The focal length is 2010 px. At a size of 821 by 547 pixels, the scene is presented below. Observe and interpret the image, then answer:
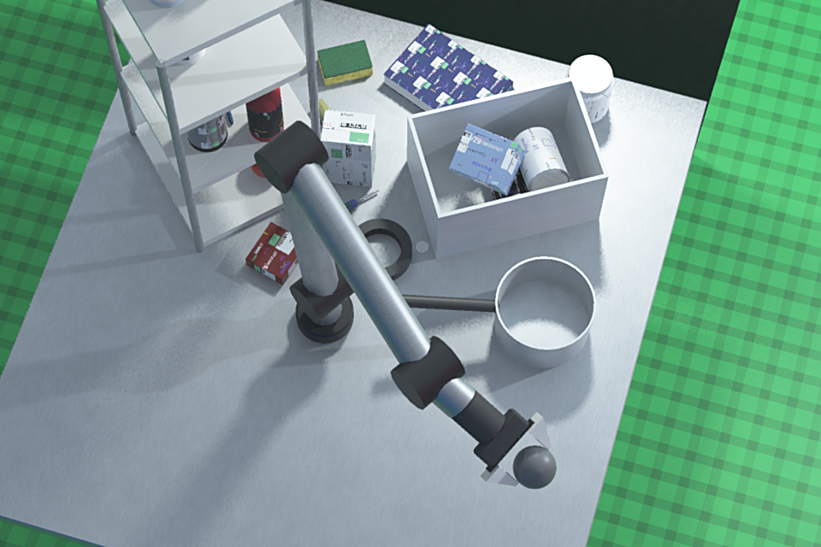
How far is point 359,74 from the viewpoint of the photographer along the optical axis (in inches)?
143.79

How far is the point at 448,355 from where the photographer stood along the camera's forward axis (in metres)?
2.961

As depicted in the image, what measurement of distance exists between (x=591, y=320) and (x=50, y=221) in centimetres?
136.8

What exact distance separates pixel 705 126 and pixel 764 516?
0.875 meters

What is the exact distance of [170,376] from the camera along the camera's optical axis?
3.431 metres

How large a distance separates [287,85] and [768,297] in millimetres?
1279

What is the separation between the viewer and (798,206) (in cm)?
425.0

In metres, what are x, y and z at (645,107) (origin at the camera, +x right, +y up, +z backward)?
(0.427, 0.302, -3.647)

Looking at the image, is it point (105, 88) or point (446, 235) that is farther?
point (105, 88)

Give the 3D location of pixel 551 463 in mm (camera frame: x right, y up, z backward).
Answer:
(212, -286, -3019)

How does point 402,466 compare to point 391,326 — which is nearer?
point 391,326

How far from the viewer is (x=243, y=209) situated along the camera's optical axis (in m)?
3.538

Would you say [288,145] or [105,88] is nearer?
[288,145]

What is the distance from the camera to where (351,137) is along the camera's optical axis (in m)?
3.435

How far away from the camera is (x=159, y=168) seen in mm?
3568

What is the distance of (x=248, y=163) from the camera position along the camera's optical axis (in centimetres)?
334.1

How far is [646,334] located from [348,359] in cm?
90.6

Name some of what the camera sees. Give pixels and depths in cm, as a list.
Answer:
- pot (533, 311): 348.1 cm
- sponge (345, 62): 364.0 cm
